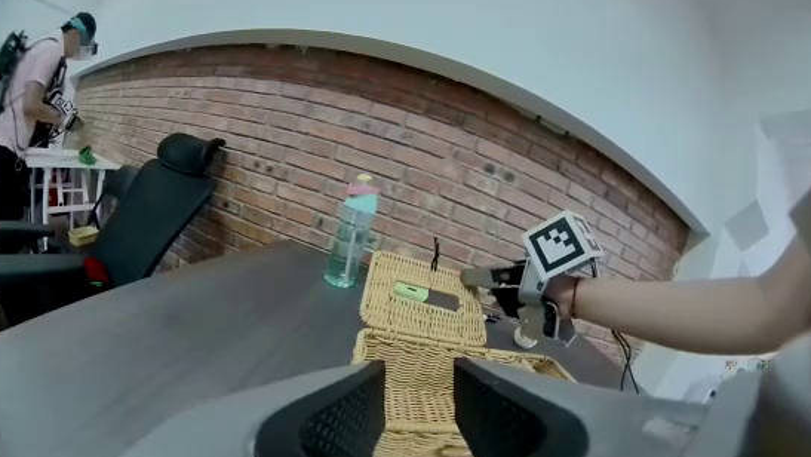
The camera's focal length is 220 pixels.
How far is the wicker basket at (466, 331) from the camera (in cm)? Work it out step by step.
Physical size: about 17.8 cm
Edges: (364, 286), (481, 313)
Size in pixels = sqrt((481 - 364)^2 + (313 - 286)^2) = 120 px
Depth = focal length * physical size / size in pixels = 220 * 17.8 / 120 = 32.6 cm
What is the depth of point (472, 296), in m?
0.34
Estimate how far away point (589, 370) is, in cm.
50.9
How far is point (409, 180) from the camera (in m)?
0.71
